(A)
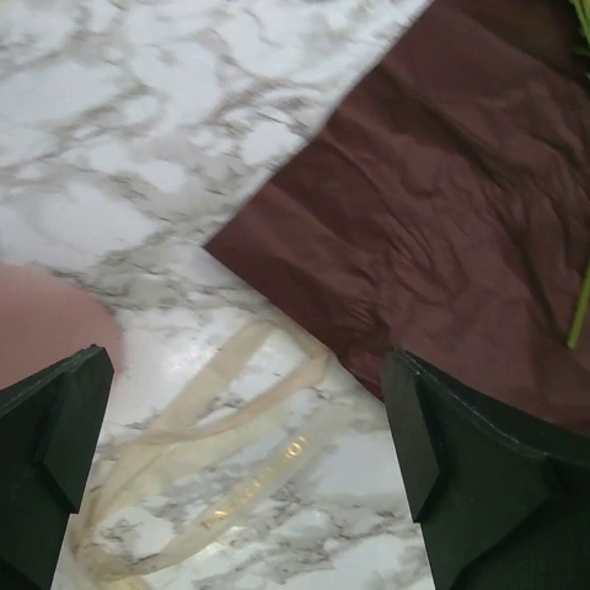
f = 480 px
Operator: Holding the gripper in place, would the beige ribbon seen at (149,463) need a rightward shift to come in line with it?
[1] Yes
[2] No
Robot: 1
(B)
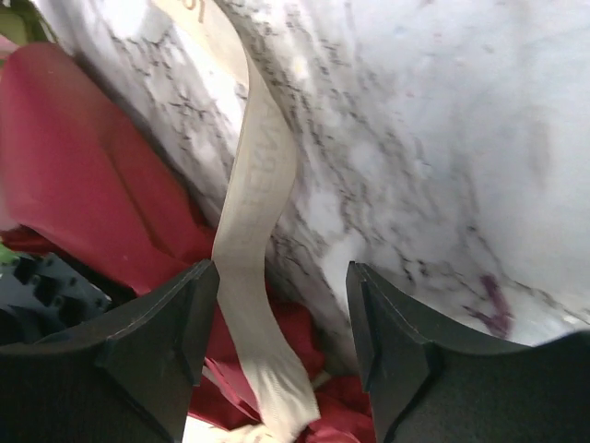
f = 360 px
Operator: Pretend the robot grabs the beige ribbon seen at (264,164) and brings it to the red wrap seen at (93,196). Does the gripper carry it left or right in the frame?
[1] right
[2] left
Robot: 2
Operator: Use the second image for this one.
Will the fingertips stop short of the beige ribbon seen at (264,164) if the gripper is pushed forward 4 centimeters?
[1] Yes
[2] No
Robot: 2
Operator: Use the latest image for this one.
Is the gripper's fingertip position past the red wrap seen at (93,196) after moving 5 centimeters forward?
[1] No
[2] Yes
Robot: 2
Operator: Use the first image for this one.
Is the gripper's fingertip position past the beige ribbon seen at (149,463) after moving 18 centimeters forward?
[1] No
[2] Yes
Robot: 2
